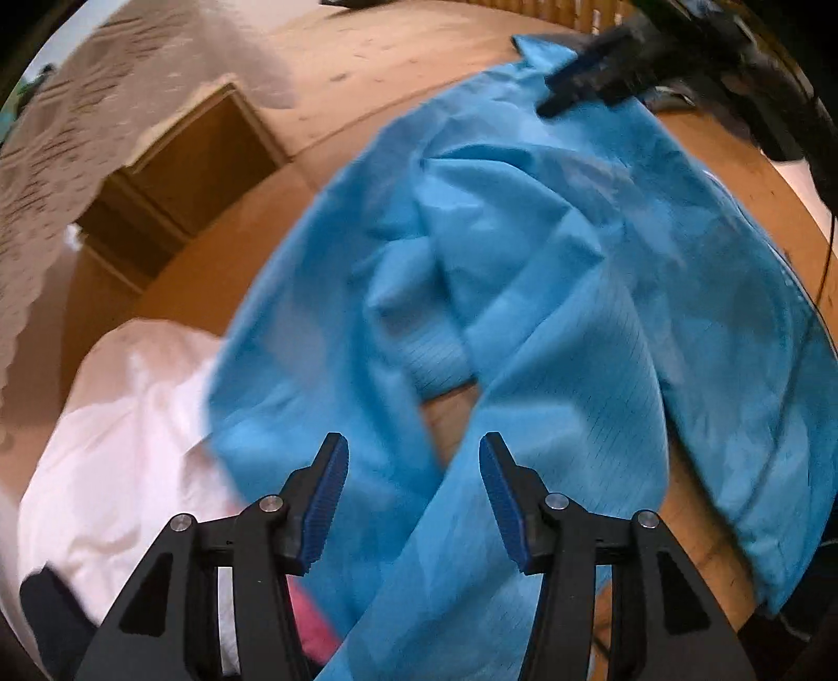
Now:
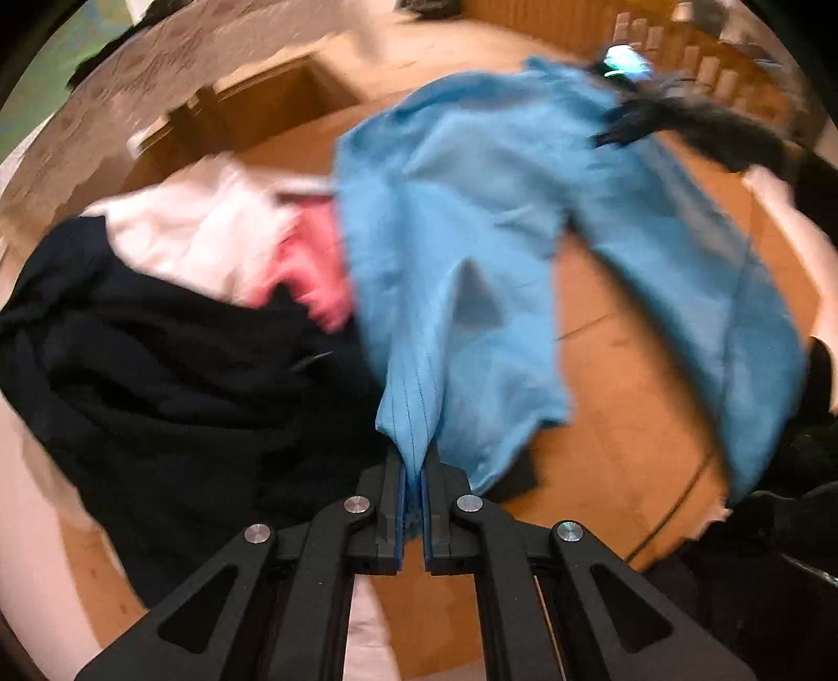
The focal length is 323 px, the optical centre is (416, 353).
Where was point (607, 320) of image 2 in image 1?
hidden
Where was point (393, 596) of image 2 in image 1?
out of view
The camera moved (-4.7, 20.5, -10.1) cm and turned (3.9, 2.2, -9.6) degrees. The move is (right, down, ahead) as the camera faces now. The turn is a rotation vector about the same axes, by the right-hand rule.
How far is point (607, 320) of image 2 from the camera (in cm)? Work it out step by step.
In image 1: hidden, so can't triangulate
Estimated depth ≈ 23.0 cm
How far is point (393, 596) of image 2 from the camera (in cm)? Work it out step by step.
In image 1: out of view, so can't triangulate
Estimated depth ≈ 16.4 cm
